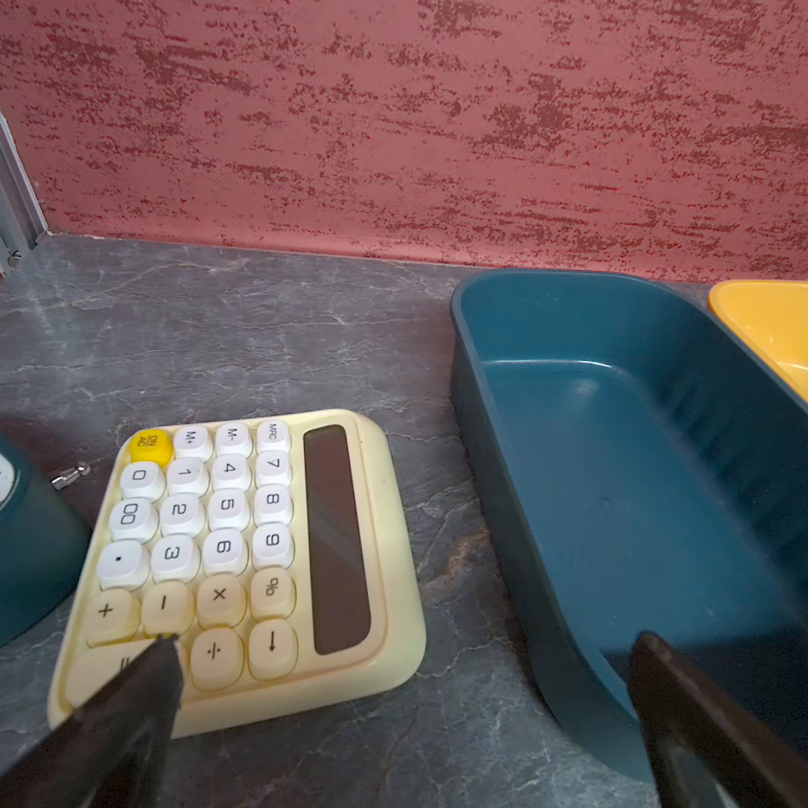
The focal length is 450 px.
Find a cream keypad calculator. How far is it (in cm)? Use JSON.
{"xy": [250, 551], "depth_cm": 18.3}
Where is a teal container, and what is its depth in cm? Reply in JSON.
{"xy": [689, 514], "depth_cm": 24.3}
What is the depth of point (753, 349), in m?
0.248
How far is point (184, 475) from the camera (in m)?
0.200
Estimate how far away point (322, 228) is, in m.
0.430
